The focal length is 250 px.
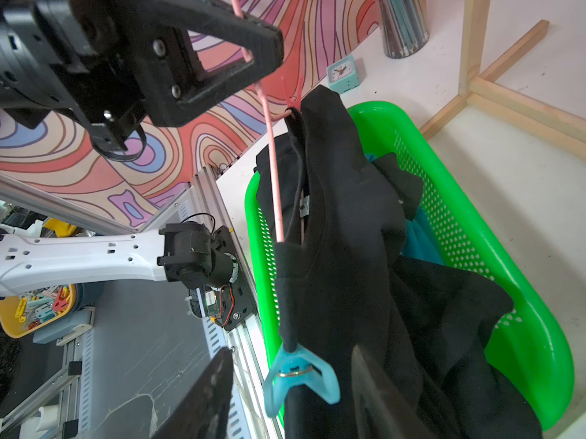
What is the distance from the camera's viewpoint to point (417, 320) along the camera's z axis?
0.23m

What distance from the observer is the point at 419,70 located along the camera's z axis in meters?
0.46

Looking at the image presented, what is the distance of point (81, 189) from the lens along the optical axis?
561 millimetres

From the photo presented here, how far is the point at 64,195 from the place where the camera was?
0.55 m

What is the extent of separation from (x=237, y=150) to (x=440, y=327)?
60.7cm

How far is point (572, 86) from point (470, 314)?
0.36m

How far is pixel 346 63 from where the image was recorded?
523 millimetres

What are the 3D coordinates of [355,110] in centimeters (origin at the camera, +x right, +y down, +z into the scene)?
(9.5, -15.6, 37.5)

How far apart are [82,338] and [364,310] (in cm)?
76.5

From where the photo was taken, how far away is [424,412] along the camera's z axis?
71mm

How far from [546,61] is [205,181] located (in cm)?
67.4

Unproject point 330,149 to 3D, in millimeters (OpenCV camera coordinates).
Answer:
(45, -78, 292)

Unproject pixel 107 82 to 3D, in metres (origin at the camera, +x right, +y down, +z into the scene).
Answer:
(-0.102, -0.070, 0.136)

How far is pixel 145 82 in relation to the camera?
0.458 ft

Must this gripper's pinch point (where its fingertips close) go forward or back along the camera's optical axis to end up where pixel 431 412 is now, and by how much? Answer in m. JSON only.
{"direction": "back", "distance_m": 0.028}

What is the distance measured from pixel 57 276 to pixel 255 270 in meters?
0.26

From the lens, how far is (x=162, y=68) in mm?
136

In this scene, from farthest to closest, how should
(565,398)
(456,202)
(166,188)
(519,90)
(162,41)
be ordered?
(166,188)
(519,90)
(456,202)
(565,398)
(162,41)

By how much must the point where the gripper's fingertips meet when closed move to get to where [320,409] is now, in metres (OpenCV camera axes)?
(0.010, 0.049, 0.044)

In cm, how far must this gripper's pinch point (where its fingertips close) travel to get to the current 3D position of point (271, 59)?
14.5

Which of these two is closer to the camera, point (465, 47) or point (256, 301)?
point (465, 47)

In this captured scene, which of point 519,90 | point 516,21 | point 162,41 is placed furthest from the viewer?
point 516,21

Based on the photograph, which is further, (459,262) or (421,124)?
(421,124)

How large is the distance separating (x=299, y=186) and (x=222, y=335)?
318 mm

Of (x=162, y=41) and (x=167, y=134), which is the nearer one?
(x=162, y=41)

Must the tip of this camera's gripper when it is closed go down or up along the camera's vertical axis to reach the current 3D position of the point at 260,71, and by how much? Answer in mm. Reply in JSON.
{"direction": "up", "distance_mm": 132}

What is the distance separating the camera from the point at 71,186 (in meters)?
0.55
